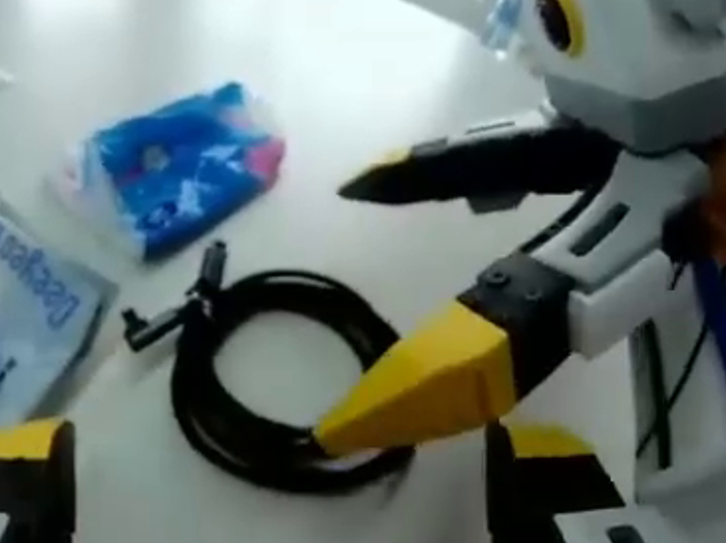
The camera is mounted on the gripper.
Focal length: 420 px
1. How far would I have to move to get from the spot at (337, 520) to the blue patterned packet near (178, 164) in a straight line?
The distance is about 19.7 cm.
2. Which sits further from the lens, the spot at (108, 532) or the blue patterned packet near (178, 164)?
The blue patterned packet near (178, 164) is the more distant one.
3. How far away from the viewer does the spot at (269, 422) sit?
Around 14.7 cm.
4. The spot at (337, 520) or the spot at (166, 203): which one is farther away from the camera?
The more distant is the spot at (166, 203).
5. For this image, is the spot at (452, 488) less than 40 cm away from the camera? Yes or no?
Yes
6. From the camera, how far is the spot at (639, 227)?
It's about 9.4 cm away.
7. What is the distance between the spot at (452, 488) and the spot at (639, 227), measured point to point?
Around 13.0 cm.
